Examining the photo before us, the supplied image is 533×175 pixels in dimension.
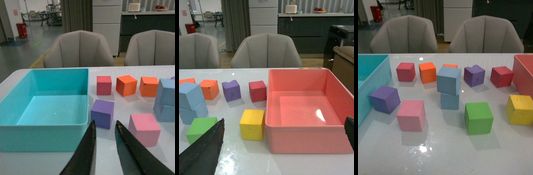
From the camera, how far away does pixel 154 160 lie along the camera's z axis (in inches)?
2.49

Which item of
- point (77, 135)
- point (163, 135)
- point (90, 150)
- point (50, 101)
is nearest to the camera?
point (90, 150)

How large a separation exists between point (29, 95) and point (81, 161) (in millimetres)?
557

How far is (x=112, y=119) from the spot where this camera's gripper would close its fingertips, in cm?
38.4

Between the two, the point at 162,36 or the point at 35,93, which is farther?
the point at 162,36

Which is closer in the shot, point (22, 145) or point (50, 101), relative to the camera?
point (22, 145)

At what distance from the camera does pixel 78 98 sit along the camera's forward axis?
0.586 m

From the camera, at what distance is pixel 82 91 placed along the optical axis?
2.064 feet

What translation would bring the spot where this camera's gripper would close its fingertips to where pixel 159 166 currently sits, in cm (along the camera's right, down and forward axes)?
(2.1, 1.0, -4.1)

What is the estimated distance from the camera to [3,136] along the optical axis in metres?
0.336

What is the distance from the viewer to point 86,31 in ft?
3.555

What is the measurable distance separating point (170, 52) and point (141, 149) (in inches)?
45.10

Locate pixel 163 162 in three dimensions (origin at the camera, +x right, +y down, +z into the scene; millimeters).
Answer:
(181, 177, 338)

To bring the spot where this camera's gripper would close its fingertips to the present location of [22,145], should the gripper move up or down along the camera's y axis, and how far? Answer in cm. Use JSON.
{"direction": "down", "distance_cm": 12.1}

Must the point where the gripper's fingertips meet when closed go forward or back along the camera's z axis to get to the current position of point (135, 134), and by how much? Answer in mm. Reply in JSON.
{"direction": "forward", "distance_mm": 259}

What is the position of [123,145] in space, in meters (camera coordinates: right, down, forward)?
(0.019, 0.031, 0.078)

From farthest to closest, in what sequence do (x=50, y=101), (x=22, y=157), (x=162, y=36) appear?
(x=162, y=36)
(x=50, y=101)
(x=22, y=157)

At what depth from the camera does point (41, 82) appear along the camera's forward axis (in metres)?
0.625

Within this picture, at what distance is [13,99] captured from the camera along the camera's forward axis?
0.456 m

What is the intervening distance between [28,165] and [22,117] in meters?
0.190

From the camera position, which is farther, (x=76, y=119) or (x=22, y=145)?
(x=76, y=119)

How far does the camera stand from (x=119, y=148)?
8.5 cm

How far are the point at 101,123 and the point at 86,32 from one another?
82.2 cm

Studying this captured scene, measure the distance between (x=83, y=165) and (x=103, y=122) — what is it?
369 millimetres

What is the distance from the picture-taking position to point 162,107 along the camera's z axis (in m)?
0.435

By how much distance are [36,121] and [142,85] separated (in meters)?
0.414

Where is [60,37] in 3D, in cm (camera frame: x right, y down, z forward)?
(-19.7, -36.7, 107.2)
